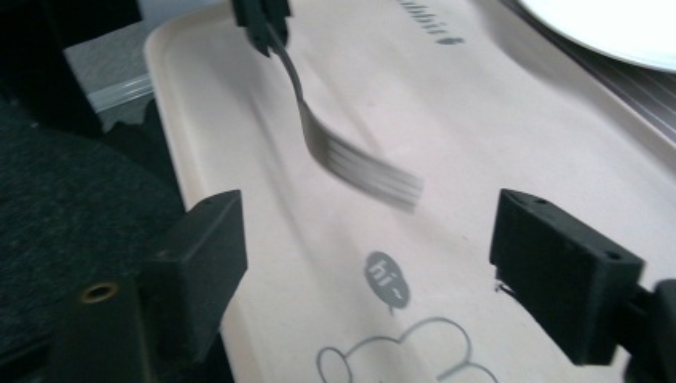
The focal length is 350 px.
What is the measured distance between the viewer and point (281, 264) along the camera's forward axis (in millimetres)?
190

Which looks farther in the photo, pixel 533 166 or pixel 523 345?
pixel 533 166

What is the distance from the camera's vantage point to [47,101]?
15.43 inches

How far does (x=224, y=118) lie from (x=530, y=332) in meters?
0.22

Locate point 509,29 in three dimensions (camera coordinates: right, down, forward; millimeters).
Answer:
(133, -124, 265)

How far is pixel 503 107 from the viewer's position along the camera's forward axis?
0.759 ft

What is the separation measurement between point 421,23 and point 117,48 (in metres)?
1.44

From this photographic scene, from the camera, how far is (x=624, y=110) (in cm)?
21.1

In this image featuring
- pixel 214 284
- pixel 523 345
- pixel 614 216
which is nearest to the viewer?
pixel 214 284

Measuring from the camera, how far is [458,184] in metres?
0.21

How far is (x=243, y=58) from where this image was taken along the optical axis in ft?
0.89

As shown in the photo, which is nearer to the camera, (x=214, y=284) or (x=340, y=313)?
(x=214, y=284)

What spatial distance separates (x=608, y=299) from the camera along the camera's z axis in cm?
6.8

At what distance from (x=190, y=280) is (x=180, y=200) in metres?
0.20

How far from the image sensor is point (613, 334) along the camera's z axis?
0.228 ft

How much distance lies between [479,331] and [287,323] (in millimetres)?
94

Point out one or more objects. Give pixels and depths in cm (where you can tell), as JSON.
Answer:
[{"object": "blurred tines", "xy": [351, 160]}, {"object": "printed drawing", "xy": [391, 280], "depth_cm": 18.2}]

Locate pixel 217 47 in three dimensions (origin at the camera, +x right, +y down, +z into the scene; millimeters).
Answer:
(-97, -117, 281)
